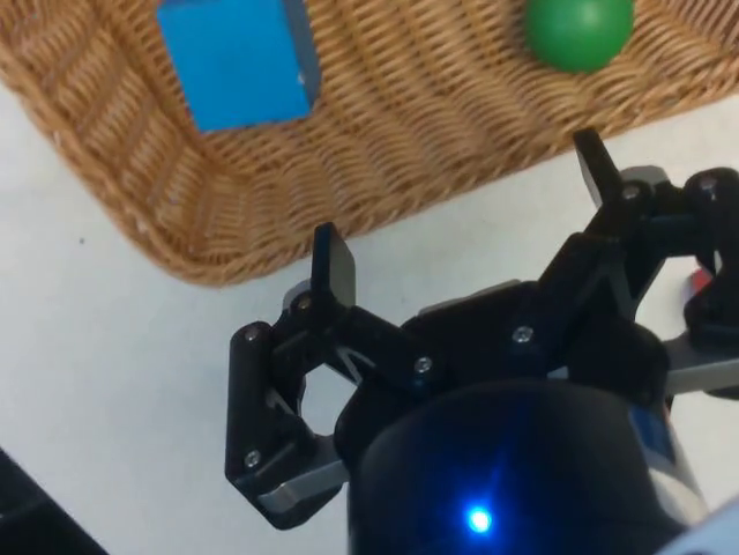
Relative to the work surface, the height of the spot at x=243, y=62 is 2.6 inches.
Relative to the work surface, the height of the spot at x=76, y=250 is 0.0 inches.
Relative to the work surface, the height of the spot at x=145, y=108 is 0.9 inches.
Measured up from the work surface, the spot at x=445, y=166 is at 2.2 inches.
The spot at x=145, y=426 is 0.0 inches above the work surface.
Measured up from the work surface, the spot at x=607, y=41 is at 1.9 inches.
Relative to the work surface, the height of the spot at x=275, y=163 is 0.6 inches.
